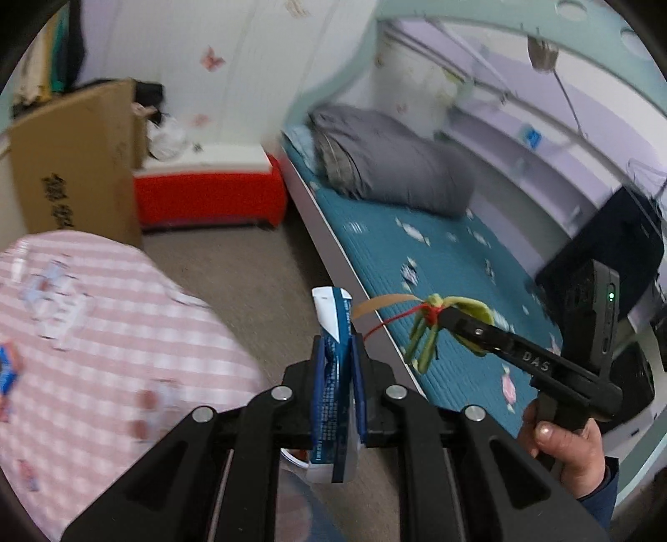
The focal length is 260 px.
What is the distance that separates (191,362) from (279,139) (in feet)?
4.837

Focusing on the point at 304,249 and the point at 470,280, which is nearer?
the point at 470,280

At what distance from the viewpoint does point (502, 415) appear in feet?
1.714

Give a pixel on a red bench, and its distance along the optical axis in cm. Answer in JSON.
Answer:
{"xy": [209, 196], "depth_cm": 107.0}

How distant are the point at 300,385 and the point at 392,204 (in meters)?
1.167

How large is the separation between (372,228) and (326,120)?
0.673 m

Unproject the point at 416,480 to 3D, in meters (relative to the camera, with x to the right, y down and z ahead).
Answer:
(0.018, 0.046, 0.042)

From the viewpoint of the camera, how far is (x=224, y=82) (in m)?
0.938

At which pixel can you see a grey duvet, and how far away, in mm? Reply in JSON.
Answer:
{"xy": [388, 163], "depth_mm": 972}

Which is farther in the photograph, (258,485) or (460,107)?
(460,107)

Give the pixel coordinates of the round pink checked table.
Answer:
(84, 334)

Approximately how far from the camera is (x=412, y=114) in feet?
4.796

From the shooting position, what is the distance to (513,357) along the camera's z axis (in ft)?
0.426

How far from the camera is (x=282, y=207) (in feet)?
4.298

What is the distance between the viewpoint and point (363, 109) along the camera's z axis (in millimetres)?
1291

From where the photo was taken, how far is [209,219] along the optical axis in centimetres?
117.0

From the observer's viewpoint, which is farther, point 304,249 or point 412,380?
point 304,249

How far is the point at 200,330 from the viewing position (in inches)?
7.43

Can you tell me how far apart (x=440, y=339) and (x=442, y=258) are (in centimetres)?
43.0

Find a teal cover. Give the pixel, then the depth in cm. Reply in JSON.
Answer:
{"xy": [438, 271], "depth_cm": 89.1}

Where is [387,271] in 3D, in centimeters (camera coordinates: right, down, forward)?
(16.4, -2.3, 79.1)
